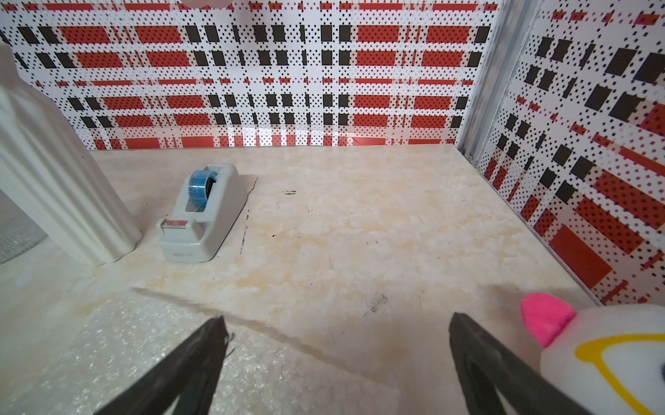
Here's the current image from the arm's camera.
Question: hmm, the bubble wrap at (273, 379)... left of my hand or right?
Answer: left

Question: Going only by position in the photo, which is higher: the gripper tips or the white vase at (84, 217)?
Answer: The white vase at (84, 217) is higher in the photo.

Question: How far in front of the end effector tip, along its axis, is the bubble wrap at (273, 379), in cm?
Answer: Approx. 3.7 centimeters.

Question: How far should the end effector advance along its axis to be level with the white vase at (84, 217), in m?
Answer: 0.129 meters or so.

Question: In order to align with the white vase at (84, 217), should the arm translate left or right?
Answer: Left, judging by the image.

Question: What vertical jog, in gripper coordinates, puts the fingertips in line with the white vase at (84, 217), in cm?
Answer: In the tool frame, the vertical correction needed to align with the white vase at (84, 217) is 2.2 centimeters down.

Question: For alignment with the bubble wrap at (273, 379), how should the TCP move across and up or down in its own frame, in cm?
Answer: Move 4.6 centimeters to the left and 9.8 centimeters down.

